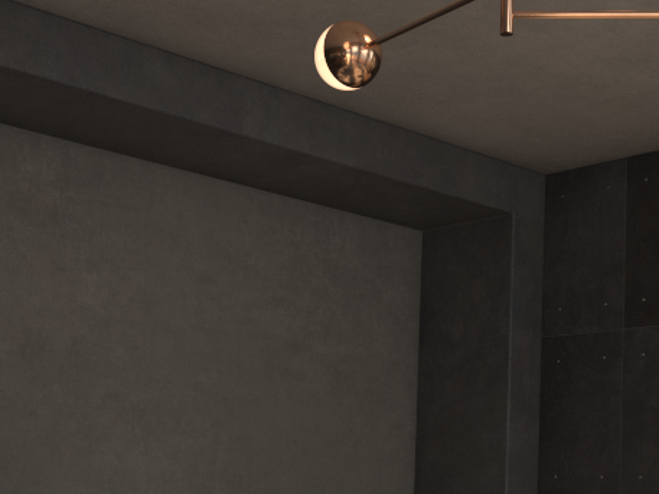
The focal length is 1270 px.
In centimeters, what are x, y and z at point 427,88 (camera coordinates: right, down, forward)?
(49, -79, 662)

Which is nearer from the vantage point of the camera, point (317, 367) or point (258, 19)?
point (258, 19)

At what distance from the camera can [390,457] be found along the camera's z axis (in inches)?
312

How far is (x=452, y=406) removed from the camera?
7.92 m

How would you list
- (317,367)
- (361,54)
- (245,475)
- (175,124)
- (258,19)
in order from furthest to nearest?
(317,367)
(245,475)
(175,124)
(258,19)
(361,54)

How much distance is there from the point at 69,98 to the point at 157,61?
18.4 inches

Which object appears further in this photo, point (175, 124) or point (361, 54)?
point (175, 124)

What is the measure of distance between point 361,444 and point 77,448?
2.04m

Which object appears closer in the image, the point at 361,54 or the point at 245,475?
the point at 361,54

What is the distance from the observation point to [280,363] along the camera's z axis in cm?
740

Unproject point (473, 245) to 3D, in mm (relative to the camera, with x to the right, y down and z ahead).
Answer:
(891, 0, 8037)

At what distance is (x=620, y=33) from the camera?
5.86 metres

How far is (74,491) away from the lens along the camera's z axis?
6328mm

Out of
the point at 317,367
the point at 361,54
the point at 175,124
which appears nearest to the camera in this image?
the point at 361,54

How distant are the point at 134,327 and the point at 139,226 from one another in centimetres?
54

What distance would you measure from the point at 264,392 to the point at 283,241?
91 cm

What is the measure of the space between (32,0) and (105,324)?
1.76 metres

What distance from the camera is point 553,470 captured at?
25.1 ft

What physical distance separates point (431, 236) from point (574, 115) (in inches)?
62.9

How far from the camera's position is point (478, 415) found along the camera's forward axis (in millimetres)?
7763

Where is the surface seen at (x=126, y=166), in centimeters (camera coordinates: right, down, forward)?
(-108, -42, 684)

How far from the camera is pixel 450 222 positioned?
26.7 feet

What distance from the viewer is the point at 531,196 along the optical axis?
26.2ft
